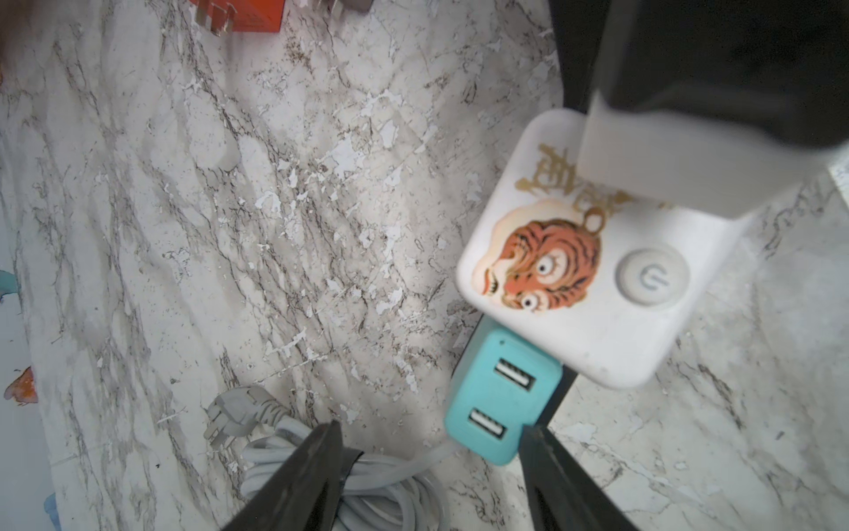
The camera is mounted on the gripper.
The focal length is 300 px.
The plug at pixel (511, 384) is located 3.1 cm from the end effector's fingertips.
